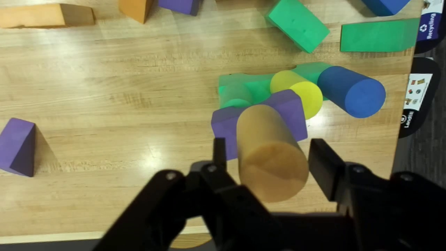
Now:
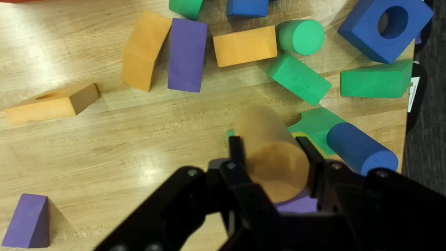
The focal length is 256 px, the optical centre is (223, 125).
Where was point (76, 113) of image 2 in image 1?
[66, 24]
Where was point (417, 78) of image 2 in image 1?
[429, 74]
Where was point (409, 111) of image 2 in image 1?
[418, 109]
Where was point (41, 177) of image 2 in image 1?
[31, 102]
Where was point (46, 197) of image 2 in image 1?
[33, 124]
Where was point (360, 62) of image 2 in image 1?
[363, 17]
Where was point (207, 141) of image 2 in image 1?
[198, 84]
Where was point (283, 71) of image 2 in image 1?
[281, 9]
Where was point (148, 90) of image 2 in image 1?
[143, 22]
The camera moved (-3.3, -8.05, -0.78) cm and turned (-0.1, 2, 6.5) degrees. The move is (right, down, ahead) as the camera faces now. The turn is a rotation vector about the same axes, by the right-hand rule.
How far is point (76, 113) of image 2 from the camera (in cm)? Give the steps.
Same point in image 1: (66, 24)
Lens distortion: small
With the camera's turn undone = (66, 24) rotated by (0.1, -2, -6.5) degrees = (43, 41)
Disparity in y = 41 - 113 = -72 px
Pixels from centre = 41 - 125 = -84 px
Depth = (focal length · move down - pixels from centre · move ahead) / disparity = (256 · (-8.05) - (-84) · (-0.78)) / (-72) = (-2060.8 - 65.52) / (-72) = -2126.32 / (-72) = 29.5 cm
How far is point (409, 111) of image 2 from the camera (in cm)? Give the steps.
Same point in image 1: (418, 109)
Lens distortion: small
With the camera's turn undone = (418, 109) rotated by (0.1, -2, -6.5) degrees = (401, 88)
Disparity in y = 88 - 111 = -23 px
Pixels from centre = 88 - 125 = -37 px
Depth = (focal length · move down - pixels from centre · move ahead) / disparity = (256 · (-8.05) - (-37) · (-0.78)) / (-23) = (-2060.8 - 28.86) / (-23) = -2089.66 / (-23) = 90.9 cm
